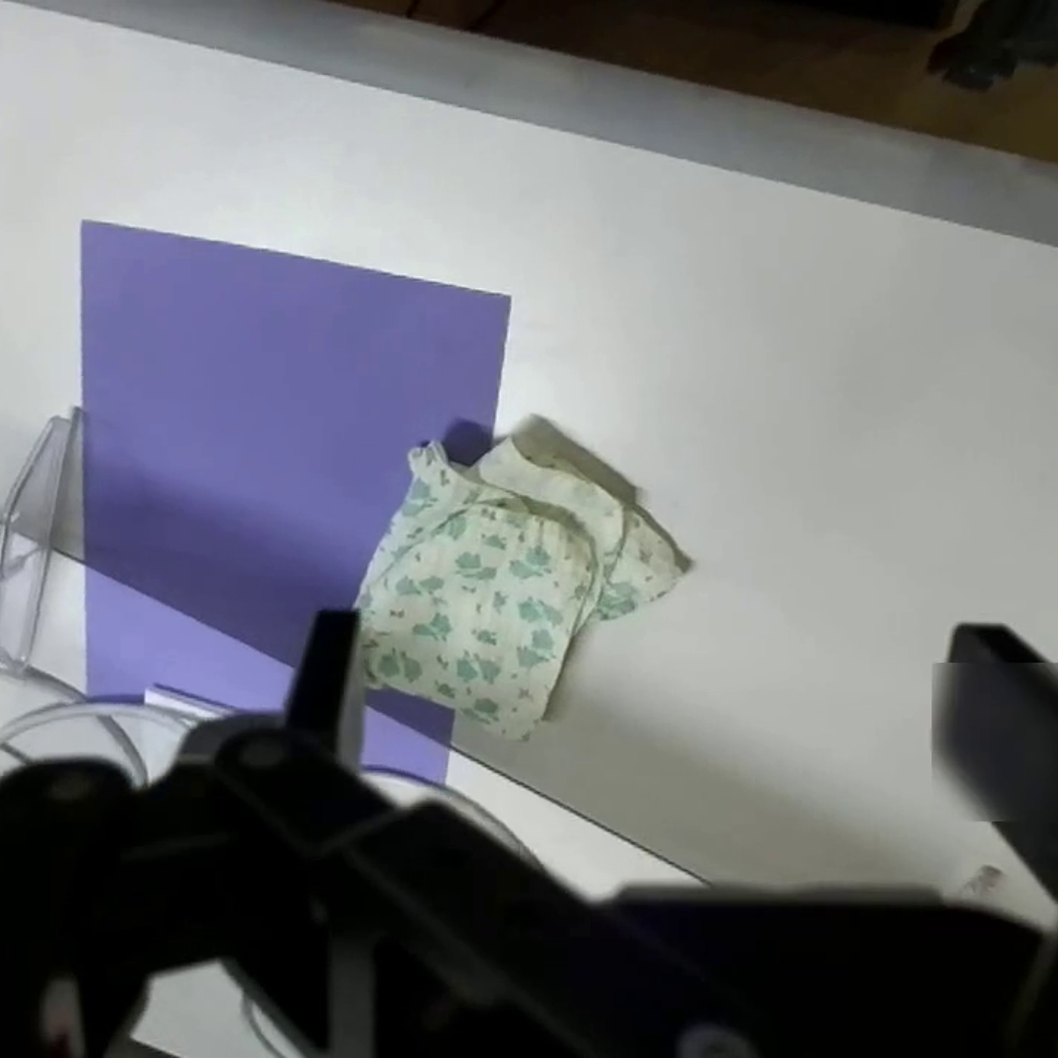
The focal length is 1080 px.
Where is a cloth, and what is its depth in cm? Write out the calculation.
Location: (482, 594)
Edge pixels: (377, 689), (600, 459)
Apparent size = √((600 − 377)² + (689 − 459)²) = 320 px
True size ≈ 19.3 cm
Depth = focal length × true size ÷ apparent size = 1080 × 19.3 ÷ 320 = 65.1 cm
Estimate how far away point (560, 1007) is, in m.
0.072
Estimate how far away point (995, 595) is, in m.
0.569
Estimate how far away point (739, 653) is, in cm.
61.6
